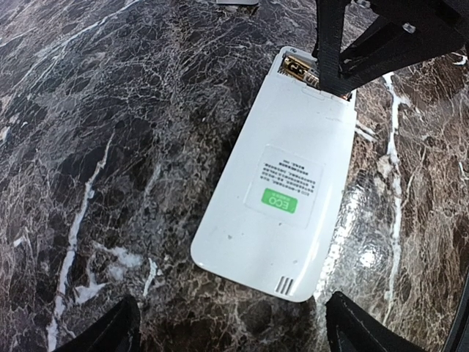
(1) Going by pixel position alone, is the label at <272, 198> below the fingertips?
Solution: No.
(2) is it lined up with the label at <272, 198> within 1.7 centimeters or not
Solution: No.
